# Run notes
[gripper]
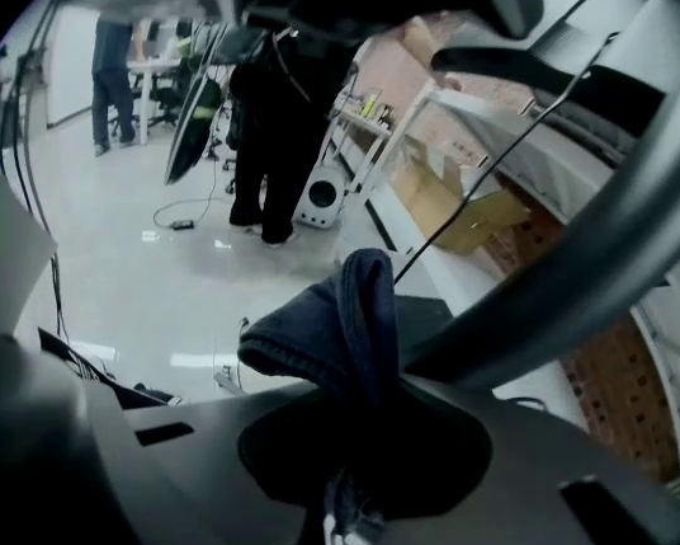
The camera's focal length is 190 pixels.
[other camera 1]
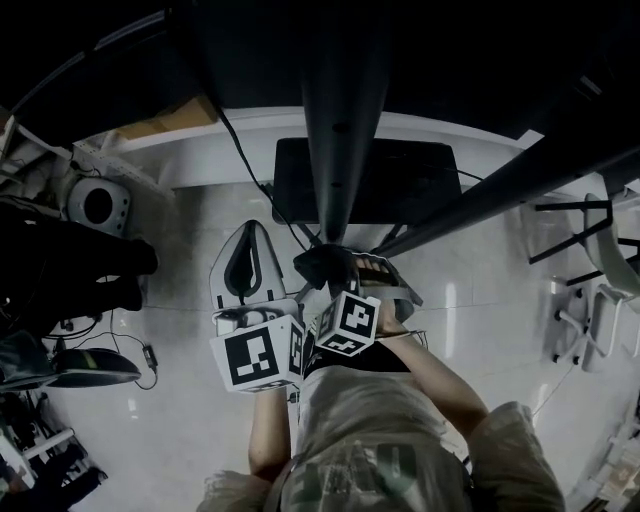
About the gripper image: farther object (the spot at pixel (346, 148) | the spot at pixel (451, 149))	spot at pixel (346, 148)
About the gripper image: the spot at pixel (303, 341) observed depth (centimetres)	8
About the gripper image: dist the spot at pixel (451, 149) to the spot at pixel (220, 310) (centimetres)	181
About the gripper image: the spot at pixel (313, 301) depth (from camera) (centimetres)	10
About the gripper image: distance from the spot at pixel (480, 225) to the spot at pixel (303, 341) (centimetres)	63
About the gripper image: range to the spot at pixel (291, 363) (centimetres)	8
